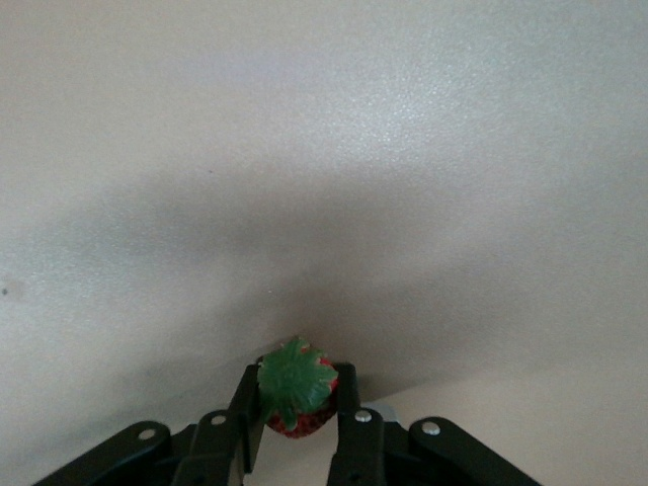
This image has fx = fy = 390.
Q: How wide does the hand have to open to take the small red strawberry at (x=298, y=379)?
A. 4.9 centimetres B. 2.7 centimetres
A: B
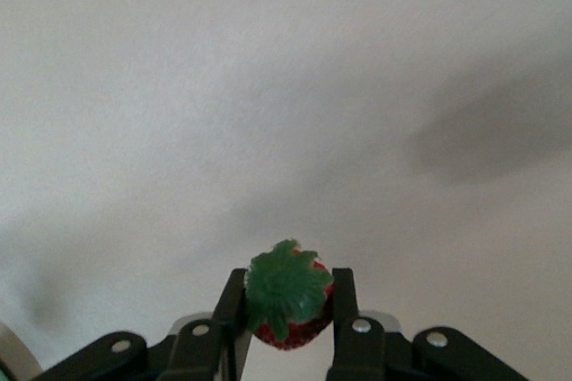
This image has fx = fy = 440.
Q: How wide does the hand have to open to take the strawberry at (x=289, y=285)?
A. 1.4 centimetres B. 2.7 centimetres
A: B
